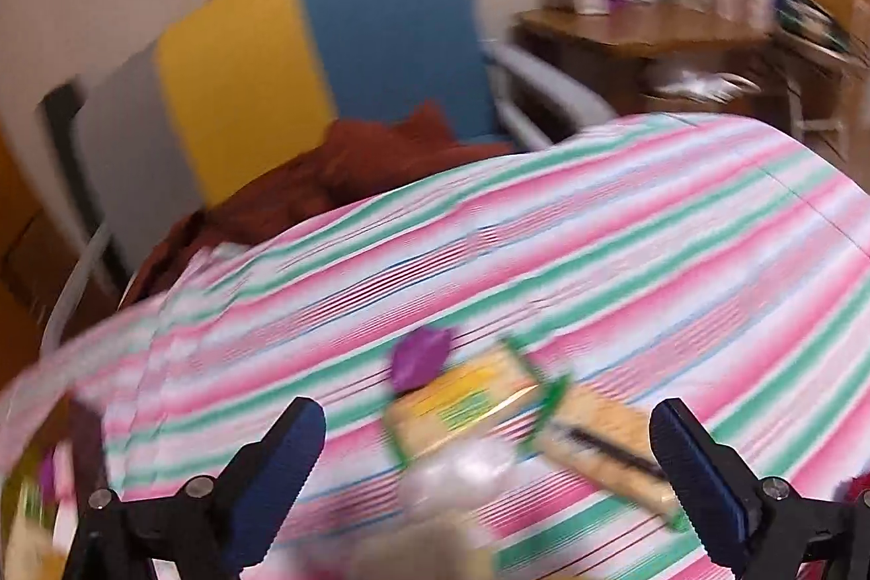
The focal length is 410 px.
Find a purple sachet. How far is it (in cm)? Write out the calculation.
Pixel: (422, 352)
Edges: (419, 389), (423, 326)
Size in pixels = √((423 − 419)² + (389 − 326)²) = 63 px
Physical size ≈ 4.1 cm
Depth = focal length × physical size ÷ size in pixels = 410 × 4.1 ÷ 63 = 26.7 cm
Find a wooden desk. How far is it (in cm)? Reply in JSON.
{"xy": [640, 32], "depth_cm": 74.6}
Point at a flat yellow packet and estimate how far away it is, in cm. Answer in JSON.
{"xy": [607, 455], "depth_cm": 20.6}
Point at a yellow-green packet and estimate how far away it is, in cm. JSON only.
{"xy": [469, 405], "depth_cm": 24.3}
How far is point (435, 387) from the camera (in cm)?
25.8
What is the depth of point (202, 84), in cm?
68.4
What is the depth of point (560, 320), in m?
0.298
